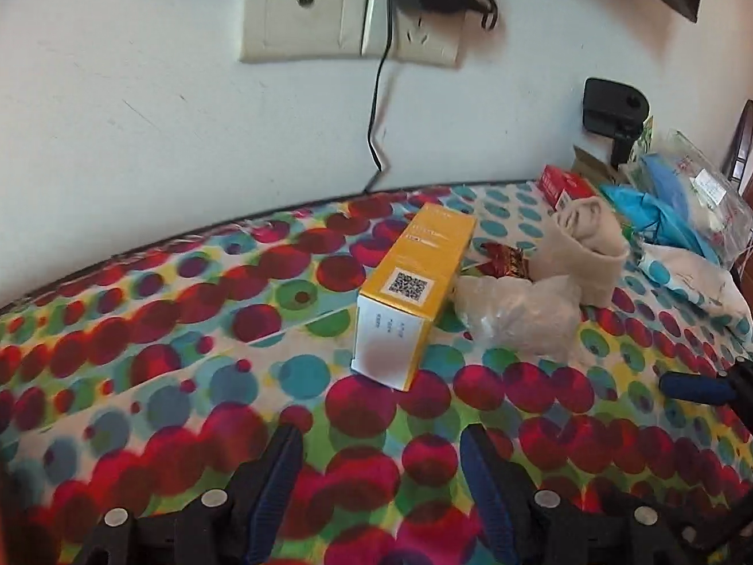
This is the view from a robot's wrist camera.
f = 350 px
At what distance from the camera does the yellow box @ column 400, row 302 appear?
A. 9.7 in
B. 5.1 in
B
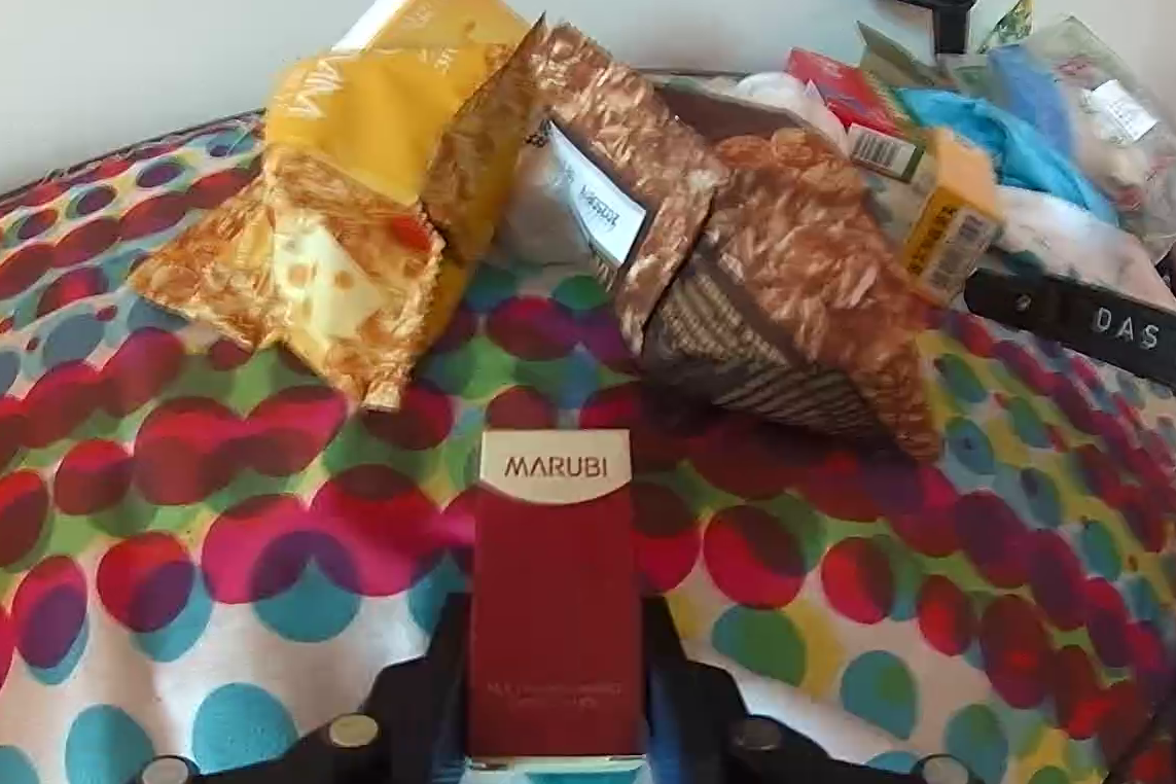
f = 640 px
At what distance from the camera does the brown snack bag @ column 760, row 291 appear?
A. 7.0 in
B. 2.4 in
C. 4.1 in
C
